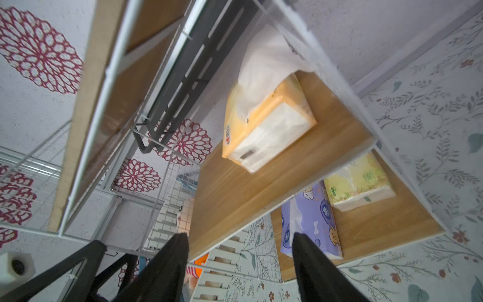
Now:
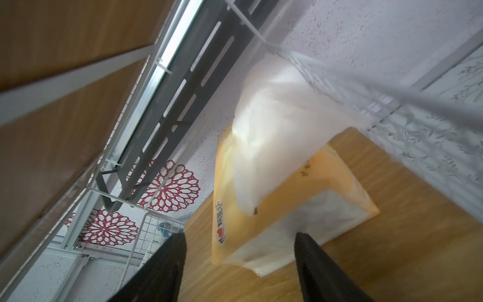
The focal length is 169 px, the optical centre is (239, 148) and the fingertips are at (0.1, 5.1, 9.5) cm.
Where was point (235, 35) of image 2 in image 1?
[244, 7]
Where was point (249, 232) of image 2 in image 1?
[244, 133]
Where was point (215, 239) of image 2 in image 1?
[224, 144]
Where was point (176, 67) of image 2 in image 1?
[196, 34]
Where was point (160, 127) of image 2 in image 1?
[182, 86]
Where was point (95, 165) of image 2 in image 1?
[135, 114]
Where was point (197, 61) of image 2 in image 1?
[213, 29]
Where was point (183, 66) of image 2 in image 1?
[202, 33]
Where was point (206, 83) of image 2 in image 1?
[220, 48]
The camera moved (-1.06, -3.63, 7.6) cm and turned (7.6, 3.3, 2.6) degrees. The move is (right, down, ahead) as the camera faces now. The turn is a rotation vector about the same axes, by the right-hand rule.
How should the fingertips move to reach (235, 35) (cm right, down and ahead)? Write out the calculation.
Same point in image 1: (244, 7)
Lens distortion: small
Corrected for the turn = (244, 7) rotated by (-7.6, -3.3, -2.6) degrees = (229, 41)
Shift in x = 229 − 235 = -6 px, too small to triangulate
Estimated depth ≈ 21.2 cm
Right of the camera ≈ -0.5 cm
Down from the camera ≈ -13.2 cm
Offset = (right, down, depth) − fingertips = (-0.5, -13.2, 21.2) − (0.1, 5.1, 9.5) = (-0.6, -18.3, 11.7) cm
Would closing now pinch that exact spot? no
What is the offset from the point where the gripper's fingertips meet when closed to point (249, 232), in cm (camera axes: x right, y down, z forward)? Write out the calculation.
Same point in image 1: (244, 133)
Lens distortion: small, but non-square pixels can throw off triangulation
Estimated depth ≈ 10.4 cm
Right of the camera ≈ 0.6 cm
Down from the camera ≈ 4.9 cm
Offset = (right, down, depth) − fingertips = (0.6, 4.9, 10.4) − (0.1, 5.1, 9.5) = (0.5, -0.2, 0.9) cm
Would closing now pinch that exact spot? maybe
